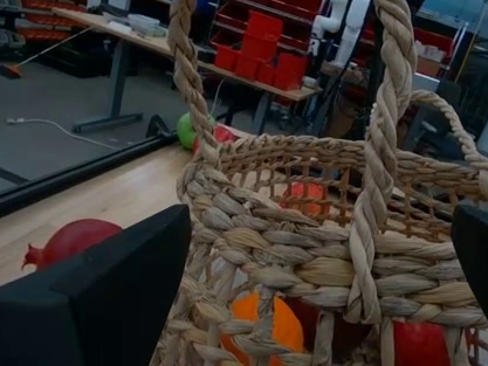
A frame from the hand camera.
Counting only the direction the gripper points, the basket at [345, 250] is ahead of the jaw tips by 2.1 cm.
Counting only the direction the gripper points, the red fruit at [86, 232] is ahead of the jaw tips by 19.0 cm.
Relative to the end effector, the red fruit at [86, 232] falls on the left.
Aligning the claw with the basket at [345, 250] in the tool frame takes 0.9 cm to the right and 2.2 cm down.
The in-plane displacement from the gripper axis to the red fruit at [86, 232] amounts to 19.1 cm to the left and 11.7 cm down.
